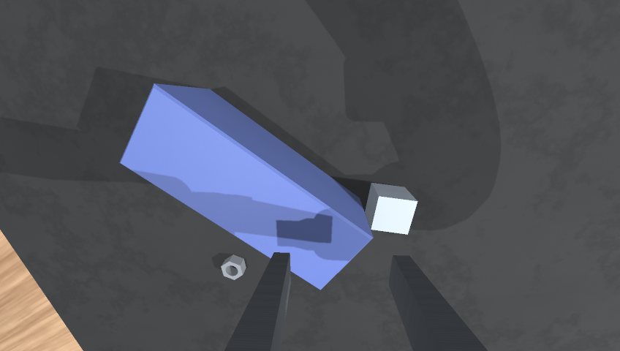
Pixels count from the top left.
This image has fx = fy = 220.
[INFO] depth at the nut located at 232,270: 7 in
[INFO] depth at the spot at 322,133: 6 in
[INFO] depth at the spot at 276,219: 4 in
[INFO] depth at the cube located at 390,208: 5 in
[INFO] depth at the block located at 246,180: 4 in
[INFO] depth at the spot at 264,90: 5 in
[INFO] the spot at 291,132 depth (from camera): 6 in
